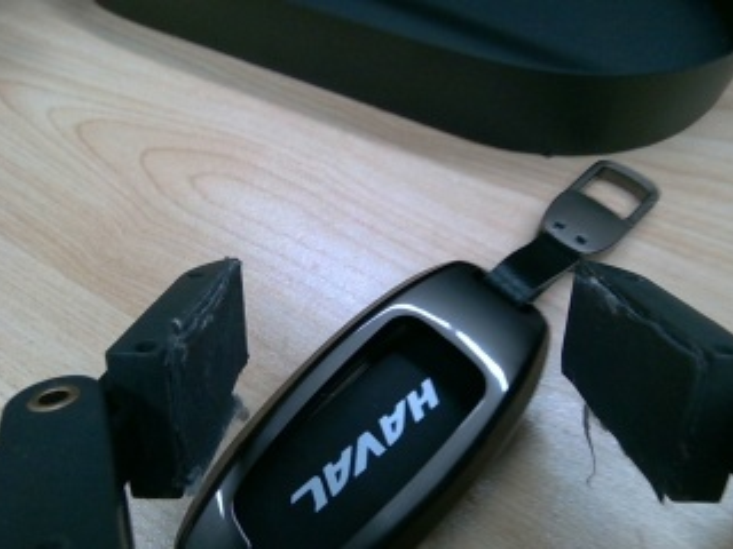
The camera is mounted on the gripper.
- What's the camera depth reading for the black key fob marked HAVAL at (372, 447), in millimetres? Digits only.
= 92
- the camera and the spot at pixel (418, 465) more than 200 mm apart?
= no
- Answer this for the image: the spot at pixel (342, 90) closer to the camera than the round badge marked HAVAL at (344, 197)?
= no round badge marked HAVAL visible
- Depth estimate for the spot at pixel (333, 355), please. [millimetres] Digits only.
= 86
